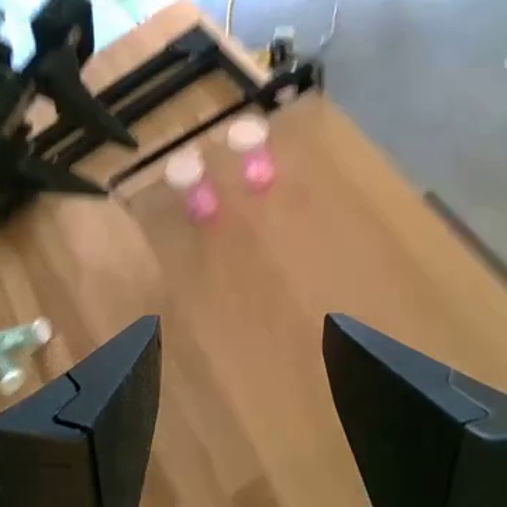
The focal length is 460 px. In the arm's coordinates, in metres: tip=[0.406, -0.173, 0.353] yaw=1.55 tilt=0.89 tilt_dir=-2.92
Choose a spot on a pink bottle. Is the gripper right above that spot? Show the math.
Pink bottle: pixel (248, 131)
Where the gripper would land: (318, 436)
Error right in the image: about -0.021 m
Error up in the image: about 0.195 m
Image right, in the arm's axes = (cos(yaw), sin(yaw)) = (cos(1.55), sin(1.55)) = (0.021, 1.000)
Image up, in the arm's axes = (-sin(yaw), cos(yaw)) = (-1.000, 0.021)
Move = error right * image right + error up * image up = -0.021 * (0.021, 1.000) + 0.195 * (-1.000, 0.021) = (-0.195, -0.017) m
Target = tip + move = (0.406, -0.173) + (-0.195, -0.017) = (0.211, -0.190) m
Length of the move = sqrt((-0.195)^2 + (-0.017)^2) = 0.196 m
Lined up (within 0.02 m)? 0.196 >= 0.02, so no
